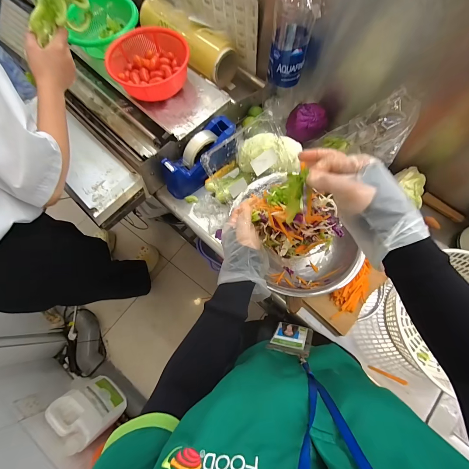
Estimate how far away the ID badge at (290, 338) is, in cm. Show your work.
Opposite edges: (273, 333), (311, 345)
True span ~ 6.8 cm
Apparent span = sqrt((311 - 273)**2 + (345 - 333)**2) = 40 px
Focal length ~ 240 px
Depth = focal length * true span / apparent span = 240 * 6.8 / 40 = 40.8 cm
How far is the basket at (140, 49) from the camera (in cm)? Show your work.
Opposite edges: (104, 63), (188, 63)
True span ~ 20.6 cm
Apparent span = 188 - 104 = 84 px
Depth = focal length * true span / apparent span = 240 * 20.6 / 84 = 58.9 cm
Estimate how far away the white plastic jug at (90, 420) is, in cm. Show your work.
Opposite edges: (57, 435), (115, 384)
True span ~ 31.6 cm
Apparent span = sqrt((115 - 57)**2 + (435 - 384)**2) = 77 px
Depth = focal length * true span / apparent span = 240 * 31.6 / 77 = 98.5 cm
